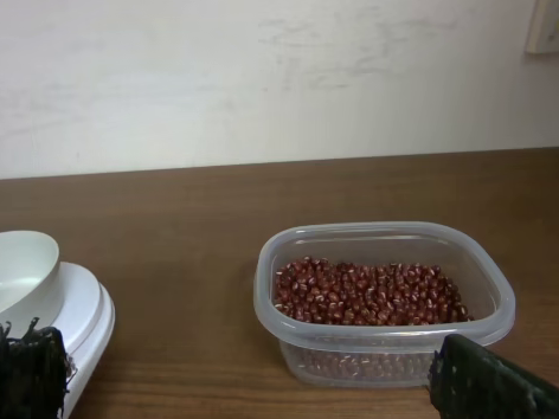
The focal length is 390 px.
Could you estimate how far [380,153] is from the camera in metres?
0.618

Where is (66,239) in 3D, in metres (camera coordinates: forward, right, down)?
(0.458, -0.264, 0.037)

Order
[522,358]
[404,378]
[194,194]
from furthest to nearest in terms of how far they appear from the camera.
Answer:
[194,194], [522,358], [404,378]

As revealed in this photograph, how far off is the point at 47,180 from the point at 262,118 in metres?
0.374

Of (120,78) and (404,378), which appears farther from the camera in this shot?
(120,78)

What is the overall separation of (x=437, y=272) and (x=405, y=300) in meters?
0.044

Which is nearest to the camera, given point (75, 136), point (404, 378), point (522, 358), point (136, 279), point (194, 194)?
point (404, 378)

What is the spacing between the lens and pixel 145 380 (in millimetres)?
282

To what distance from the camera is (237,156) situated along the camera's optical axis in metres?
0.621

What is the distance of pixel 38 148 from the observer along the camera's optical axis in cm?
61.1

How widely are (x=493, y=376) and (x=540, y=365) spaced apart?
0.264 m

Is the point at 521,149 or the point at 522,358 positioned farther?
the point at 521,149

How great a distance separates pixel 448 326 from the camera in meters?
0.221

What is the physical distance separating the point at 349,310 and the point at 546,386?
19.7cm

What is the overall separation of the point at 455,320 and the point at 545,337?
0.298 feet

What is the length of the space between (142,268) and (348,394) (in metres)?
0.244

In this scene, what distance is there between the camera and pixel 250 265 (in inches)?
15.61

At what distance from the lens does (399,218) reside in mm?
460

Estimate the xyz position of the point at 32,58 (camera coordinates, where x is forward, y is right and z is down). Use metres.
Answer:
(0.543, -0.366, -0.224)

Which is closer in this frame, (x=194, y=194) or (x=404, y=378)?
(x=404, y=378)

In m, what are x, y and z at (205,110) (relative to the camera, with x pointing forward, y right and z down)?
(0.583, -0.114, -0.151)

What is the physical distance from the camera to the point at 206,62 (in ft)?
1.802

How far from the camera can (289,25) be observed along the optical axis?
527 mm
